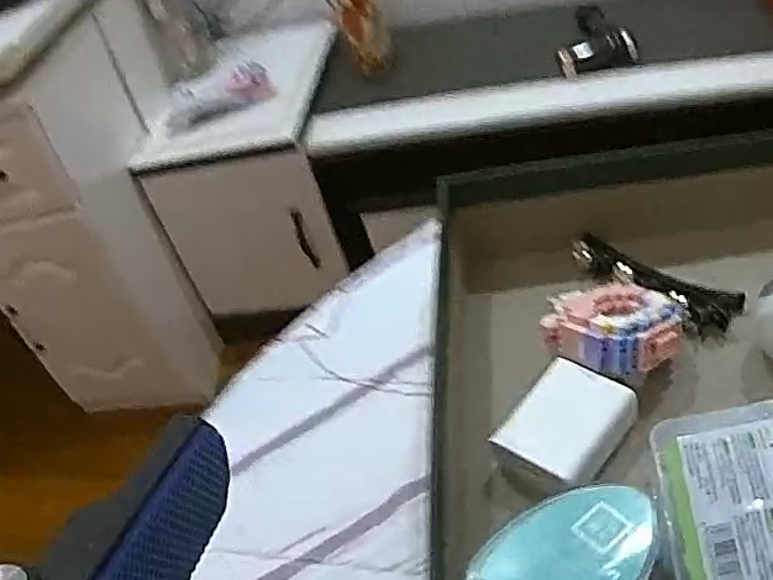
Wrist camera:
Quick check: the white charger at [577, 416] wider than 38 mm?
yes
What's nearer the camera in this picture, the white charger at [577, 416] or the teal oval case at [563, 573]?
The teal oval case, I think.
